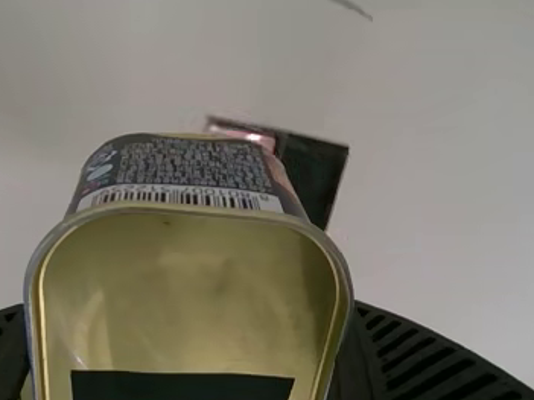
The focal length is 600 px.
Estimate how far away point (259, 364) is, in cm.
11.1
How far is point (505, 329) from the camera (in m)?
0.35
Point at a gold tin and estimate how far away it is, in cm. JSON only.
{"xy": [187, 321], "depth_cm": 10.6}
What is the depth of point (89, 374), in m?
0.11
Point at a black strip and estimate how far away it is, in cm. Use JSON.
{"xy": [96, 390], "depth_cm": 10.8}
